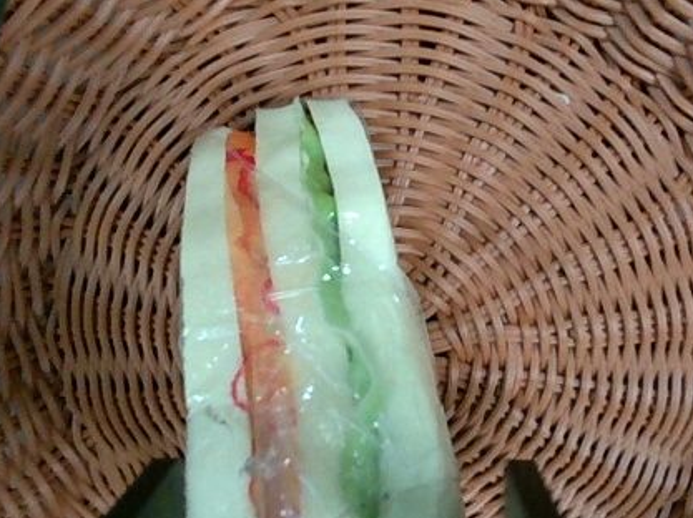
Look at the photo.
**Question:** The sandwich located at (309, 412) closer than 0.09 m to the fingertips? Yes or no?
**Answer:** yes

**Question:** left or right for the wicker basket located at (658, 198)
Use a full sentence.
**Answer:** The side of the gripper that the wicker basket located at (658, 198) is on is the right.

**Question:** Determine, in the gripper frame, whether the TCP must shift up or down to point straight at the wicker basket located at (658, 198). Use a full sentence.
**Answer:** For pointing at the wicker basket located at (658, 198), the required vertical shift in the gripper frame is up.

